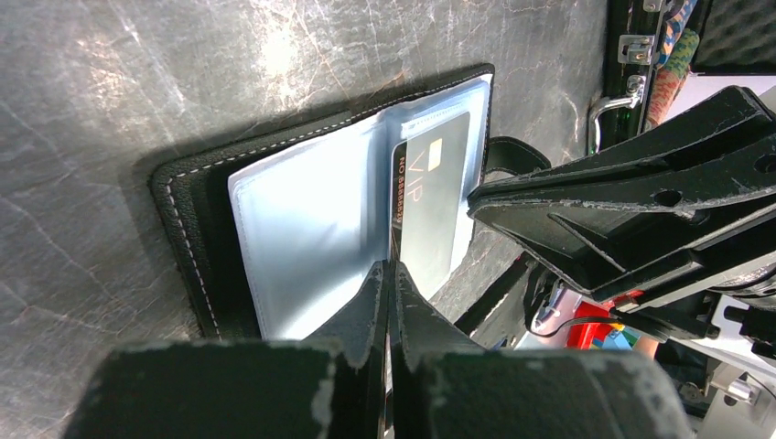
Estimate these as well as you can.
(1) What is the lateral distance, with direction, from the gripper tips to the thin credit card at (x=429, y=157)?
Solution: Right 0.6 inches.
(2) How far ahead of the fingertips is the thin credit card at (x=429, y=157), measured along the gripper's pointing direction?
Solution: 1.5 inches.
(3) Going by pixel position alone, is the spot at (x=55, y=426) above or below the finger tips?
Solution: Below.
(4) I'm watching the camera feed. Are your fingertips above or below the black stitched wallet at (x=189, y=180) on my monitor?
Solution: Below.
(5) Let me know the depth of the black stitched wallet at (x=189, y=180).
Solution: 3.6 inches.
